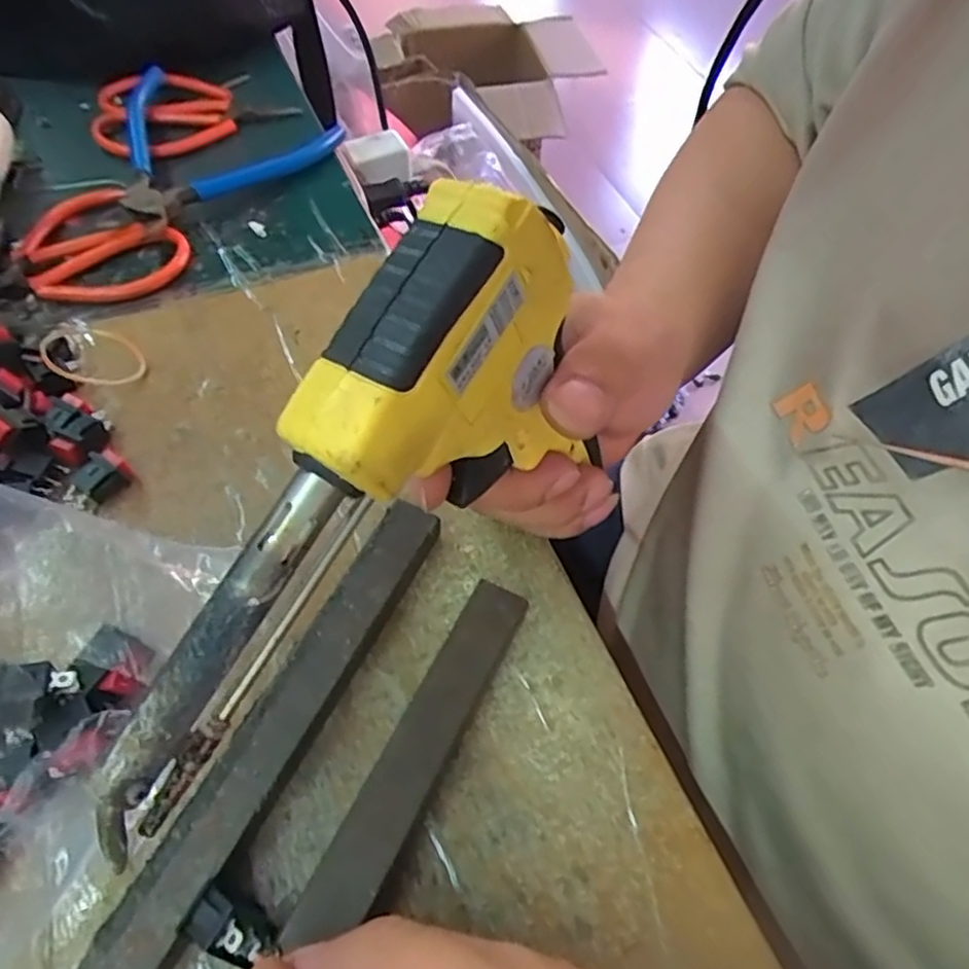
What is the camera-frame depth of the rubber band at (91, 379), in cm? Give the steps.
Edges: (38, 349), (148, 364)
Real span across the view ≈ 5.0 cm
Span in the image = √((148 − 38)² + (364 − 349)²) = 111 px
Focal length ≈ 690 px
Depth = focal length × real span ÷ span in the image = 690 × 5.0 ÷ 111 = 31.1 cm
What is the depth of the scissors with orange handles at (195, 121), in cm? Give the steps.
Edges: (90, 124), (301, 108)
Real span across the view ≈ 13.1 cm
Span in the image = √((301 − 90)² + (124 − 108)²) = 212 px
Depth = focal length × real span ÷ span in the image = 690 × 13.1 ÷ 212 = 42.6 cm
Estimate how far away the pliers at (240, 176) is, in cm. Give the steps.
Edges: (126, 138), (344, 138)
Real span across the view ≈ 12.9 cm
Span in the image = 344 − 126 = 218 px
Depth = focal length × real span ÷ span in the image = 690 × 12.9 ÷ 218 = 40.8 cm
